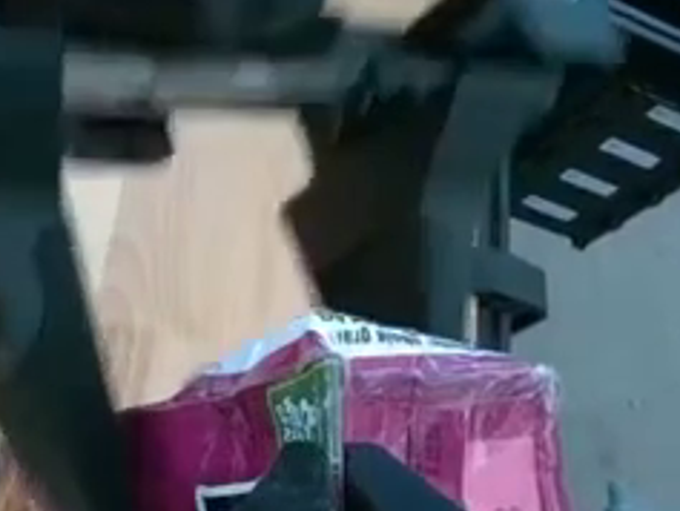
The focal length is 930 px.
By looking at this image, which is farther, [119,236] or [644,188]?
[644,188]

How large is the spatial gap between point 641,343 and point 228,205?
1.44 metres

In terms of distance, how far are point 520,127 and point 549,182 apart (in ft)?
1.87

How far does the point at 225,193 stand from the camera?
0.43 metres

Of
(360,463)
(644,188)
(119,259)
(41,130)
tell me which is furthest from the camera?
(644,188)

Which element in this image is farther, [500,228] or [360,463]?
[500,228]

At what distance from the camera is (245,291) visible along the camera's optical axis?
16.30 inches

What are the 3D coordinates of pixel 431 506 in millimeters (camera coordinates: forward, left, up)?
(87, -8, -23)

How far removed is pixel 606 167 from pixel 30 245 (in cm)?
63.6

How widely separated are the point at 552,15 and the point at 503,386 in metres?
0.09

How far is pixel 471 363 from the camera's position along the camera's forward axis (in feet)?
0.40

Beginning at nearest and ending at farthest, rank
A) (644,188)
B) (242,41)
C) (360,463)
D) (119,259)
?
(360,463)
(242,41)
(119,259)
(644,188)

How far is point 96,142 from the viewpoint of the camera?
165mm

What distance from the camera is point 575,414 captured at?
1579 millimetres

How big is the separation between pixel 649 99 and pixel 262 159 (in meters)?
0.32

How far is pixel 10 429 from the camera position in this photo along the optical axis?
0.13 meters

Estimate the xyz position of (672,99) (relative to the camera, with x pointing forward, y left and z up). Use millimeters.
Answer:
(653, -220, 104)

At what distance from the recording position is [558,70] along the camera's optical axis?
0.609 feet

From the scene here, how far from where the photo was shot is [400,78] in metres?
0.18

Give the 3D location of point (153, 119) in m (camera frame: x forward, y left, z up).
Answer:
(0.169, 0.034, 0.025)

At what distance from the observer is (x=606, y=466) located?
156.3 centimetres

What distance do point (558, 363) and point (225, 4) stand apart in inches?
59.72
